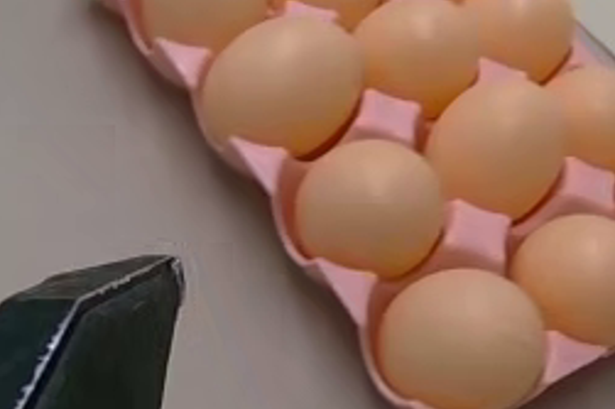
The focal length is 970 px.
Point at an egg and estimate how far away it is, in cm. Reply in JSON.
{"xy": [459, 346], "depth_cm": 23.4}
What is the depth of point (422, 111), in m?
0.296
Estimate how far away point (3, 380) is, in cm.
6.6
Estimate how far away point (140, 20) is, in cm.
30.5
